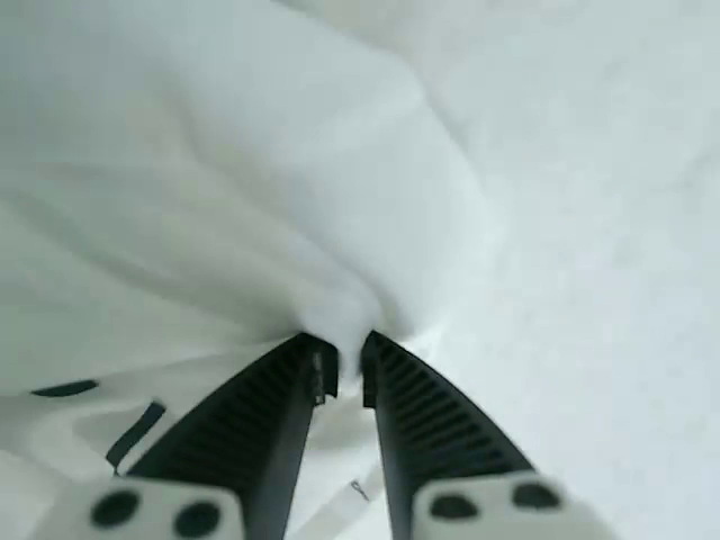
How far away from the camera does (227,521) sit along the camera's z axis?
0.234 ft

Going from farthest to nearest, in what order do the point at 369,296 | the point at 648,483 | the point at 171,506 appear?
the point at 648,483
the point at 369,296
the point at 171,506

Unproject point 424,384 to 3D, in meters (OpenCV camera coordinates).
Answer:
(0.012, 0.025, 0.110)

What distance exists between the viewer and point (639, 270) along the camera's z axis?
0.134m

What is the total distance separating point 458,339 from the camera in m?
0.144

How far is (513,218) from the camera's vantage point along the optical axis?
12.8 cm

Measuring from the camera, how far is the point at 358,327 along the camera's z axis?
0.137 m

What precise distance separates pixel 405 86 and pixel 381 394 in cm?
6.8

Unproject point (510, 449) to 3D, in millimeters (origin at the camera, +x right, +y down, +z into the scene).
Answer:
(25, 32, 90)

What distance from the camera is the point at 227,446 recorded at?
89mm

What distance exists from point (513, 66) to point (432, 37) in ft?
0.061

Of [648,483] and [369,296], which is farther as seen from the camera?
[648,483]

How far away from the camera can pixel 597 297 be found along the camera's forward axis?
139mm

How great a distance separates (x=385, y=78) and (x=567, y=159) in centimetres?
4.7

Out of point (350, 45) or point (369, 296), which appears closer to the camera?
point (350, 45)

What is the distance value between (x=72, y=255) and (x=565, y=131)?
127mm

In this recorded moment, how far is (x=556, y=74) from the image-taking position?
0.110 meters

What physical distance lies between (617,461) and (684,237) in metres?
0.085

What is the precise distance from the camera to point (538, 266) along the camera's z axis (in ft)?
0.444

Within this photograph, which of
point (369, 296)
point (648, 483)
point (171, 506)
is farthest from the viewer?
point (648, 483)

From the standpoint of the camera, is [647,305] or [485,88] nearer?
[485,88]

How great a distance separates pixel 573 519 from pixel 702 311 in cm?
9.3

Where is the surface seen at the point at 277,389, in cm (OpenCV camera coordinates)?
(-1.9, 2.5, 10.7)
